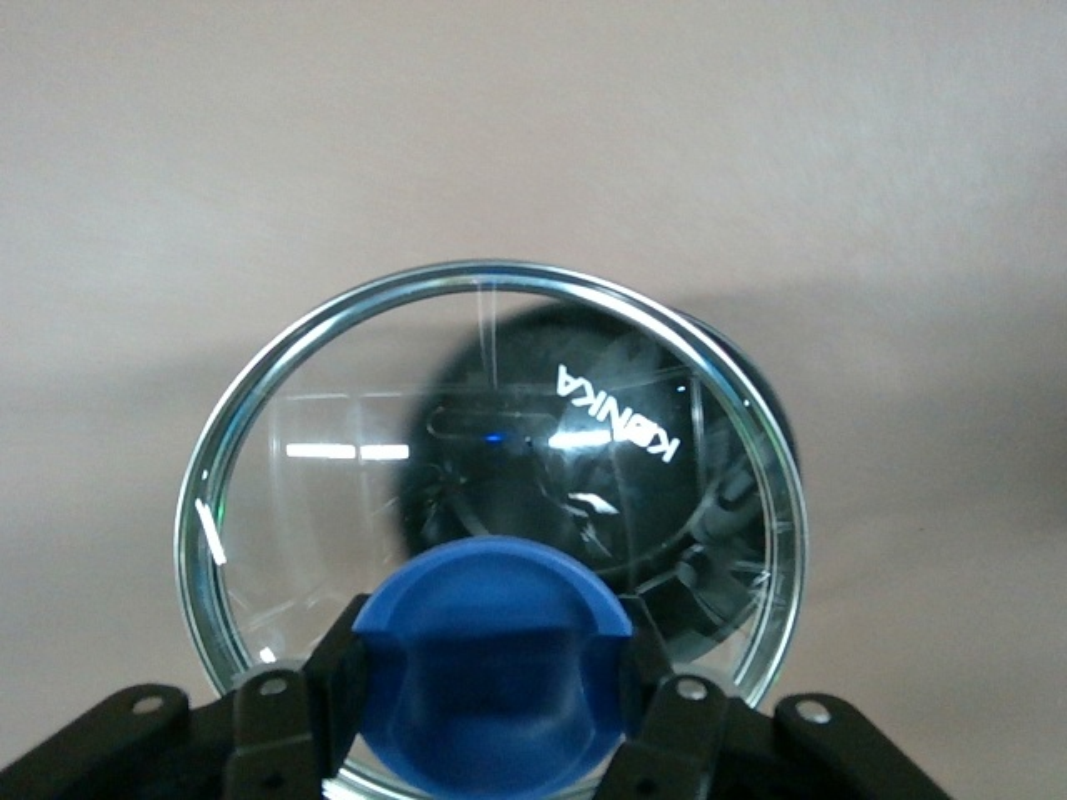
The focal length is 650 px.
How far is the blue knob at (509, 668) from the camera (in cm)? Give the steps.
Physical size ≈ 5.2 cm
Edges: (369, 668), (619, 668)
Size in the image = 619 - 369 = 250 px
Depth = focal length · physical size / size in the image = 650 · 5.2 / 250 = 13.5 cm
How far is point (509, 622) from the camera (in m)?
0.137
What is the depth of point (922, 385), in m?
0.340
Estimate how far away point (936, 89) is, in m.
0.310
